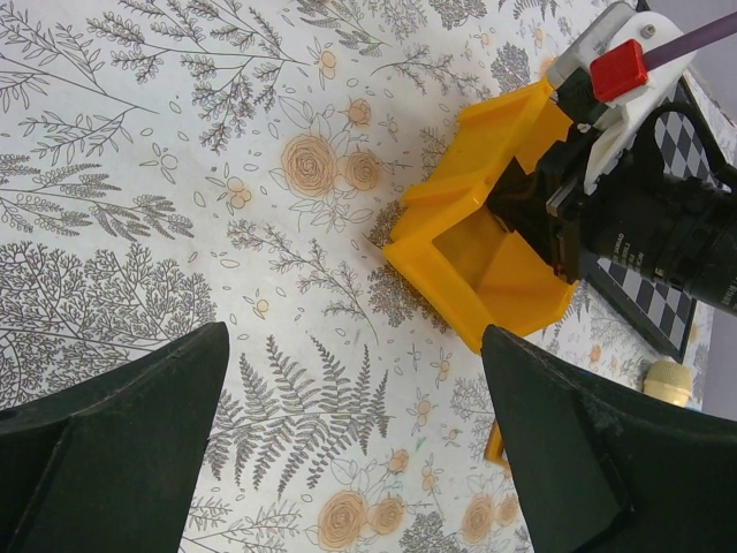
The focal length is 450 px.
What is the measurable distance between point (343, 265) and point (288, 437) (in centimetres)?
11.5

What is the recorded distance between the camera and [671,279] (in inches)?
9.39

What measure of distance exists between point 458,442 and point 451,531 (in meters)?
0.074

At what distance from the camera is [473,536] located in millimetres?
386

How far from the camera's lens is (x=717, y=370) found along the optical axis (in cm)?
71.2

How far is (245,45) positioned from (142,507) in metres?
0.249

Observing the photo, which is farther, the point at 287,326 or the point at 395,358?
the point at 395,358

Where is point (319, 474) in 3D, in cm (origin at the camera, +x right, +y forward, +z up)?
(-2.7, 29.6, -12.7)

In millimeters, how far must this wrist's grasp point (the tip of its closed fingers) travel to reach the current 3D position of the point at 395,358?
187

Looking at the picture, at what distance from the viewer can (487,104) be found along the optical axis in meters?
0.330

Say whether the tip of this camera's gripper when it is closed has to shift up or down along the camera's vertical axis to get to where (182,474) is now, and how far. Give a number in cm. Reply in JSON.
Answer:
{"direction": "down", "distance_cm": 3.0}

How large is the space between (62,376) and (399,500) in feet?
0.793

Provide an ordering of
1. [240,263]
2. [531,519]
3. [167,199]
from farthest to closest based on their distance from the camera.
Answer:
1. [240,263]
2. [167,199]
3. [531,519]

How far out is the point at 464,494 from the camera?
1.238 ft

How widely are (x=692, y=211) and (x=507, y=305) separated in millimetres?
150

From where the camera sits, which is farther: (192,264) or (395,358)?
(395,358)

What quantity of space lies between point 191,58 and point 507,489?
42.0 centimetres

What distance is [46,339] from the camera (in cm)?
20.9

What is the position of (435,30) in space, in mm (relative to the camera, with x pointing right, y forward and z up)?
(58, 345, 193)

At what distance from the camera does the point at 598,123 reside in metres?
0.214

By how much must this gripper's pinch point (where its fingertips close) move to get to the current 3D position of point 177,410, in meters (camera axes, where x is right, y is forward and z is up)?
(-0.042, -0.041, -0.013)

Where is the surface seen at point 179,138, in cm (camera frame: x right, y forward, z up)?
(-9.7, 24.0, 7.6)

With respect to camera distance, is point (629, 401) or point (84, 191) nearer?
point (629, 401)

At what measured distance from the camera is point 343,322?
0.304 m

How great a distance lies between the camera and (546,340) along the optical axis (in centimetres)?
44.0

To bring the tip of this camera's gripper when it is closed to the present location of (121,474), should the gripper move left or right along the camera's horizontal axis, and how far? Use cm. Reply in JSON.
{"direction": "left", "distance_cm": 4.3}

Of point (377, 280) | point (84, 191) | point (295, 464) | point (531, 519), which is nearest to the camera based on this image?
point (531, 519)
